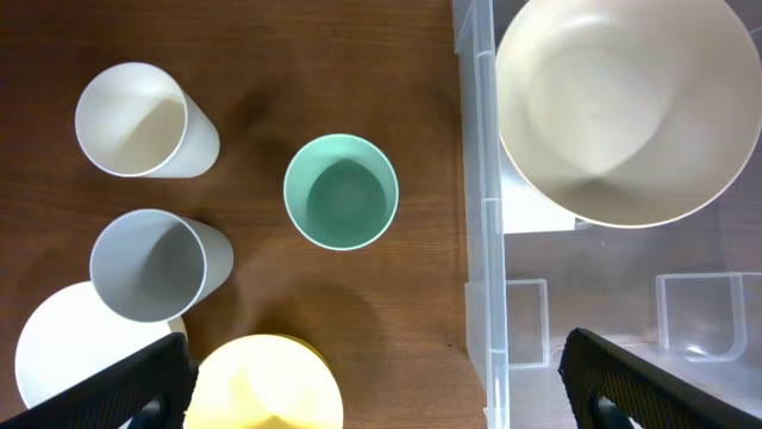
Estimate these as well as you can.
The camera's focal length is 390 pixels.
### If you guide a person sharing the camera's view toward the white cup at [147, 132] by clock directions, with 12 straight ahead, is it closer to 9 o'clock or 3 o'clock?
9 o'clock

### Compared with the green cup at [339, 185], which side edge of the frame is the white cup at [147, 132] closer to, left or right?
left

